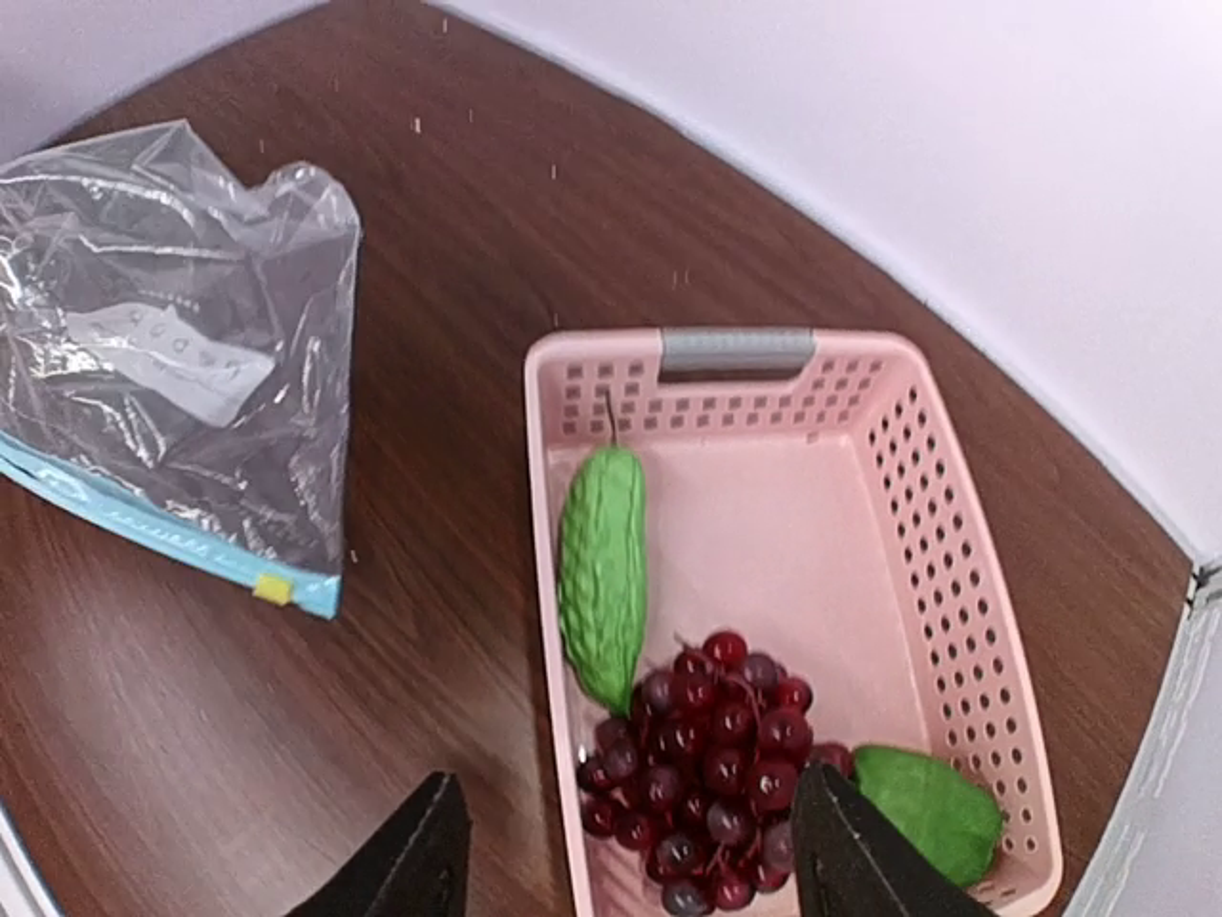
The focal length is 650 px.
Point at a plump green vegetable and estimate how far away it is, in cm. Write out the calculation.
Pixel: (604, 581)
Endpoints: (602, 447), (602, 703)
Apparent size = 703 - 447 = 256 px
True size ≈ 12.2 cm
Distance = focal length · true size / apparent size = 650 · 12.2 / 256 = 31.0 cm
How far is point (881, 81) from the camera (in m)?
0.403
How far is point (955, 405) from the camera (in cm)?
41.7
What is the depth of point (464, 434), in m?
0.358
